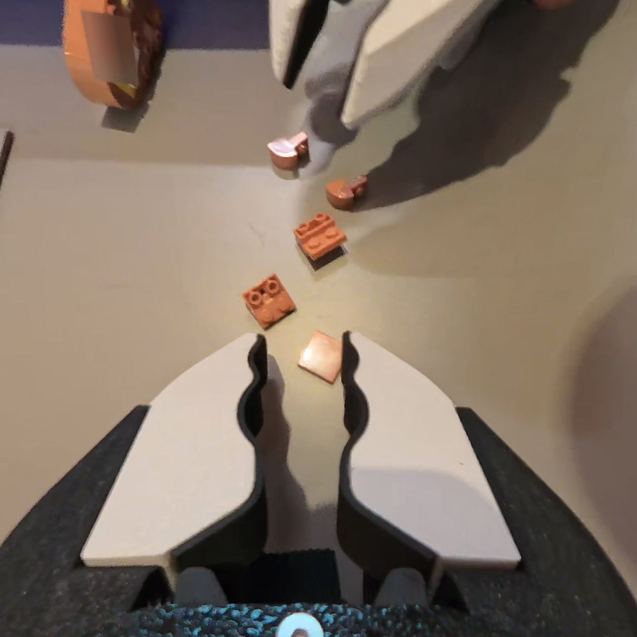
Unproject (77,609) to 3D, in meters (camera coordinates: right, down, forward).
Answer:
(-0.034, 0.041, 0.049)

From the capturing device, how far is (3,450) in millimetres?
148

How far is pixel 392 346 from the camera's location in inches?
6.23

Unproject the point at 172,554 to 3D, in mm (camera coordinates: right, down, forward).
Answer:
(-23, 37, 57)

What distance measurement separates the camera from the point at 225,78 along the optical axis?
0.648 feet

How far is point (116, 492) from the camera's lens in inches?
2.63

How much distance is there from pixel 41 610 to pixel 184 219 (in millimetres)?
154

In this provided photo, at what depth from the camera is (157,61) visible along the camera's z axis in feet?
0.658

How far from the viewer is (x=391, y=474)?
0.240 ft

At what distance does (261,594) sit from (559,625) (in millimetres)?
113

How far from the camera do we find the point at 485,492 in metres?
0.070

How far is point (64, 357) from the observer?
6.26 inches

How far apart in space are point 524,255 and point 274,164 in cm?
11.2

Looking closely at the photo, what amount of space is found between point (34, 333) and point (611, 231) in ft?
0.791

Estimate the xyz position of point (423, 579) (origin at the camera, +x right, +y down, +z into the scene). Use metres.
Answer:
(0.017, 0.042, 0.059)

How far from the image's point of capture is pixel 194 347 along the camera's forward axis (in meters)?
0.160
